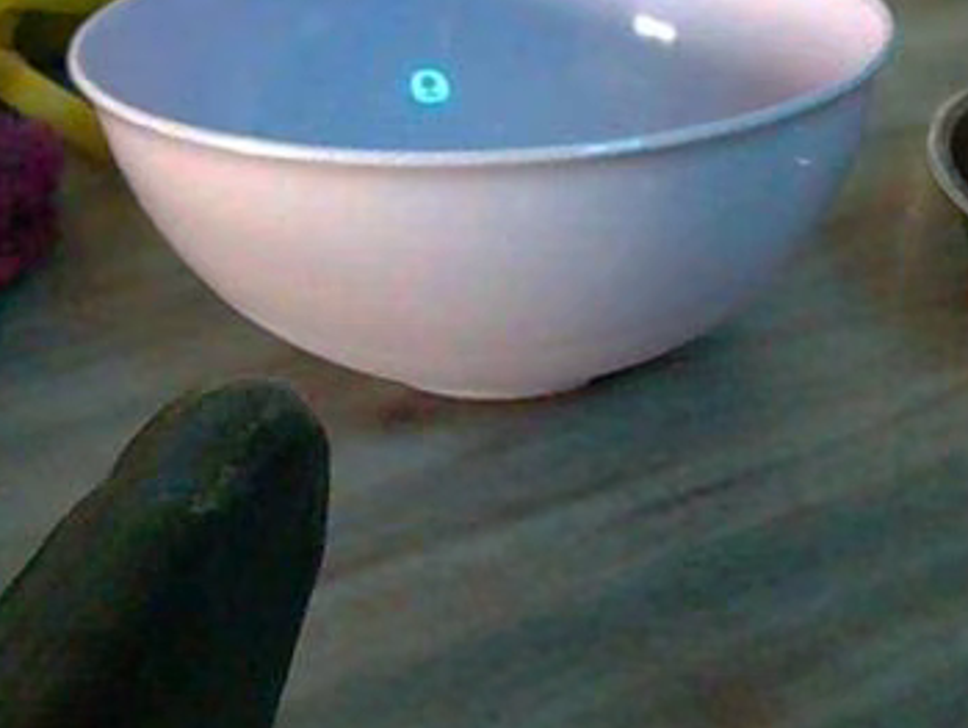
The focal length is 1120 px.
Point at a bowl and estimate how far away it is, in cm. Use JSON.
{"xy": [485, 161], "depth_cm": 13.5}
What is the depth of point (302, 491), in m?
0.092
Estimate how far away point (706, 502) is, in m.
0.177
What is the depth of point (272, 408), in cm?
8.9
